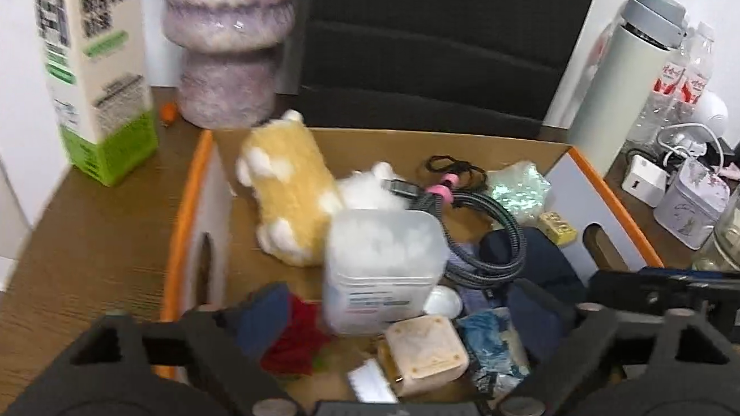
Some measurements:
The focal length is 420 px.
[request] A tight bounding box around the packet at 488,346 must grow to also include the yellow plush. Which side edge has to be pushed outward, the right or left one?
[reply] left
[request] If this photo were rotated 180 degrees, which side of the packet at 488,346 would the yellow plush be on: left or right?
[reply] right
